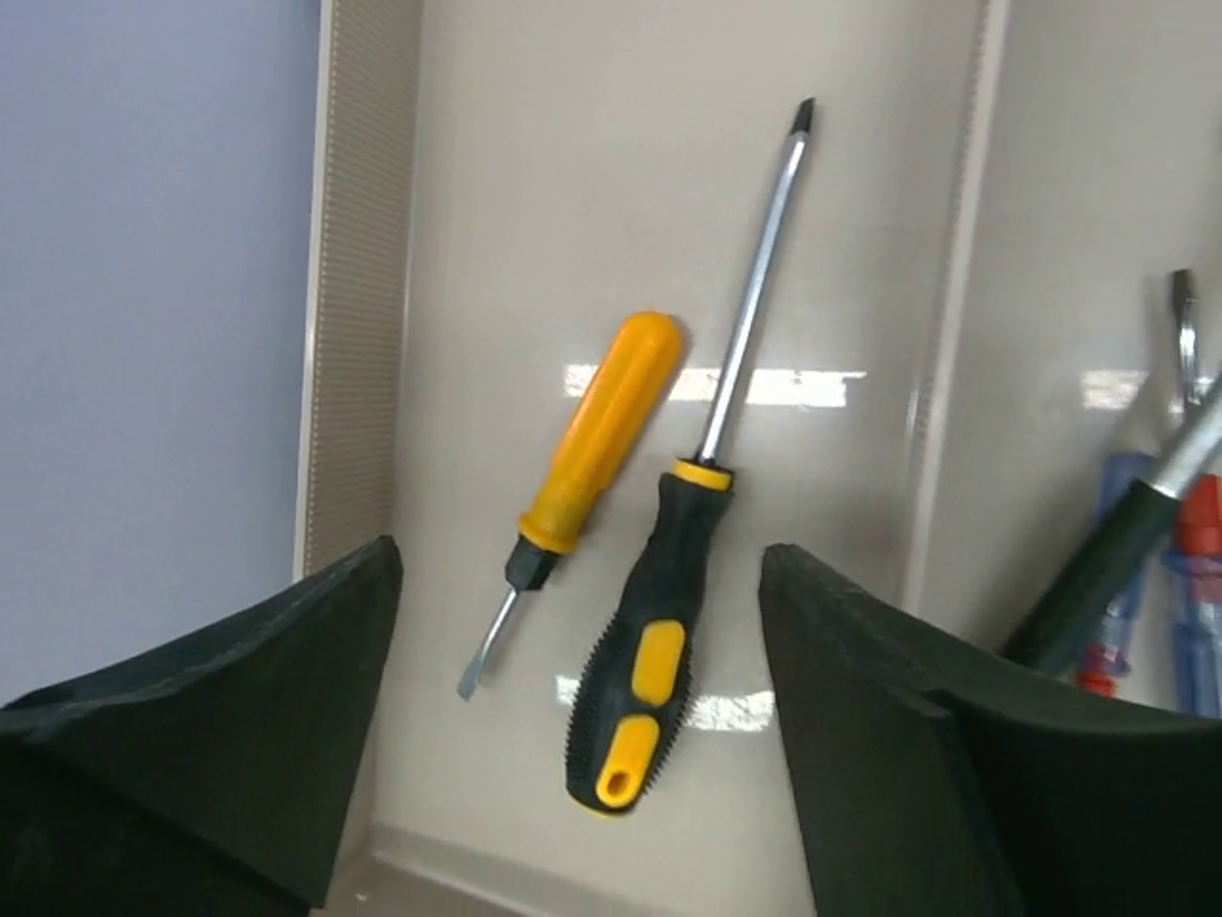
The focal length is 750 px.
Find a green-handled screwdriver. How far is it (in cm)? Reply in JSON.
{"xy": [631, 705], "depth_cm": 19.9}
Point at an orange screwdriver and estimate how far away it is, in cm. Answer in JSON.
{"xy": [621, 396], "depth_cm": 20.7}
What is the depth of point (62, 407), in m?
0.36
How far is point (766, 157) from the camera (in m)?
0.20
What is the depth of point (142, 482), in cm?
40.1
